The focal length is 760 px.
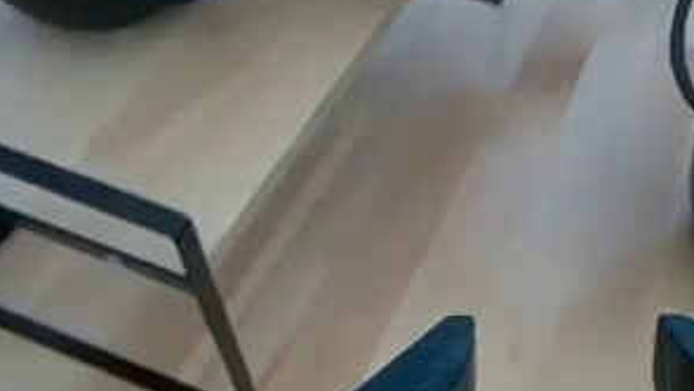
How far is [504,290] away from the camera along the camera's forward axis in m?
0.462

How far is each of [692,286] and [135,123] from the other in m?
0.337

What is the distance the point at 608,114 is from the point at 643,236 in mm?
113

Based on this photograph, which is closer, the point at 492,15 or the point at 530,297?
the point at 530,297

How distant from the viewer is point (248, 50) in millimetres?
388

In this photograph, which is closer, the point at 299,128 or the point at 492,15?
the point at 299,128

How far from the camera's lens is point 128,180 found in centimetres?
34.0

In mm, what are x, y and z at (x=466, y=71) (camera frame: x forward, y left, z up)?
(585, -94, 95)

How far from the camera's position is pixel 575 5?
0.629 metres

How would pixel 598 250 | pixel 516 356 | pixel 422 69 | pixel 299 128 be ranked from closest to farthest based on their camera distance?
pixel 299 128 → pixel 516 356 → pixel 598 250 → pixel 422 69

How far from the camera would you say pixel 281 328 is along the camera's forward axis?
0.457m

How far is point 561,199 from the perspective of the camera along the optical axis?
0.504 meters

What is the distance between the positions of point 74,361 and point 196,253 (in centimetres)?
19.7

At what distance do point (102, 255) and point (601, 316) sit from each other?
0.926ft

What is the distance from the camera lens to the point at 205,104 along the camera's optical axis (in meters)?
0.366

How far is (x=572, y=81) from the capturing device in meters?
0.574

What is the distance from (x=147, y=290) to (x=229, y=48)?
0.552ft

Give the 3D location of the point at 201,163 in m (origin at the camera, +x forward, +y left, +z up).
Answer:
(0.344, 0.060, 0.013)

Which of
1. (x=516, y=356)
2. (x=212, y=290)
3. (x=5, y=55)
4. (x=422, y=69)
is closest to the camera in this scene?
(x=212, y=290)

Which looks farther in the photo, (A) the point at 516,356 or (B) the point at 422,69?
(B) the point at 422,69

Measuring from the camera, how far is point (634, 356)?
428 millimetres

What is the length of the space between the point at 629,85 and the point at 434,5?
17.6 cm

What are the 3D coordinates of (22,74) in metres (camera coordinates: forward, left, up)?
(0.384, 0.146, 0.055)
